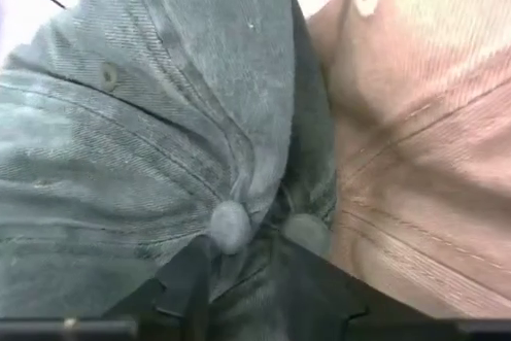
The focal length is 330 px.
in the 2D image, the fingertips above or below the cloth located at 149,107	below
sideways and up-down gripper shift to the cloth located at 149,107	left by 1.2 inches, up by 1.6 inches
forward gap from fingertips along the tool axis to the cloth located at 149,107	0.9 inches
